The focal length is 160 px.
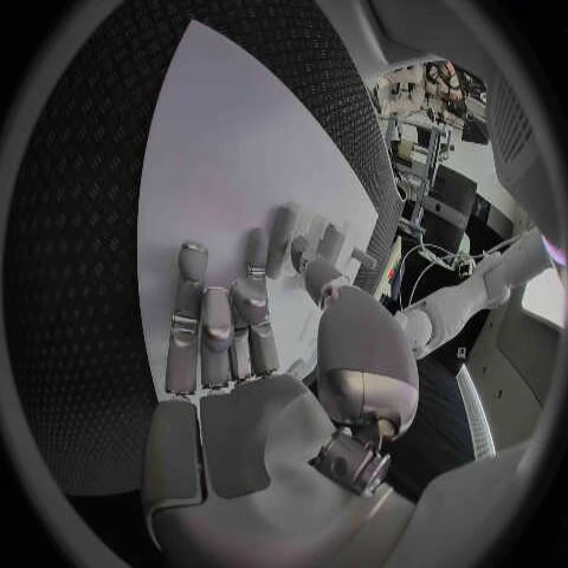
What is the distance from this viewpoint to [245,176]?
9.6 cm

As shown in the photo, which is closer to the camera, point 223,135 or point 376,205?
point 223,135

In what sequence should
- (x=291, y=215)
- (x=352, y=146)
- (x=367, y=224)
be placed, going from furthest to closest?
(x=367, y=224), (x=352, y=146), (x=291, y=215)

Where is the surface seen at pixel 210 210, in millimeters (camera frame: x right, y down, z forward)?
(-44, -37, 90)

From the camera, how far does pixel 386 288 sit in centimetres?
129.1

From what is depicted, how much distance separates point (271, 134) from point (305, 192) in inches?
2.17

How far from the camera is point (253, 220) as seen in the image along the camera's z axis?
4.53 inches

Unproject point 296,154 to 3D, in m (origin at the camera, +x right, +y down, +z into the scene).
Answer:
(0.014, -0.084, 0.113)

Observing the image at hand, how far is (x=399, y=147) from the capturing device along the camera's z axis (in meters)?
0.841

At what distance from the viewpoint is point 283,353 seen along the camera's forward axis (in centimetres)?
23.9

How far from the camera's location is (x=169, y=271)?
3.44 inches

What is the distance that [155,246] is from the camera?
0.076 m

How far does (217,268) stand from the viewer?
0.364ft

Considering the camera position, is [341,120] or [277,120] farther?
[341,120]

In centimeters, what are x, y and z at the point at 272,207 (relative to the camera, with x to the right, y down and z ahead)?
(-0.5, -4.8, 12.1)

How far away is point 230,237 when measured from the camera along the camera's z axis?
0.354 feet

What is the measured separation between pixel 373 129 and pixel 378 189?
0.347ft

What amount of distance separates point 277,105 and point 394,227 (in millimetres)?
593

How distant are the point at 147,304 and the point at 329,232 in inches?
6.34

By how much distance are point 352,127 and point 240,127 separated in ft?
0.493

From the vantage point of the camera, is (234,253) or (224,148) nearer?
(224,148)

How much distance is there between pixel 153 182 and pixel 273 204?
0.282 ft

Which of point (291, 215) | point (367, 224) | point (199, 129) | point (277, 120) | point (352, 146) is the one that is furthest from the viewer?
point (367, 224)
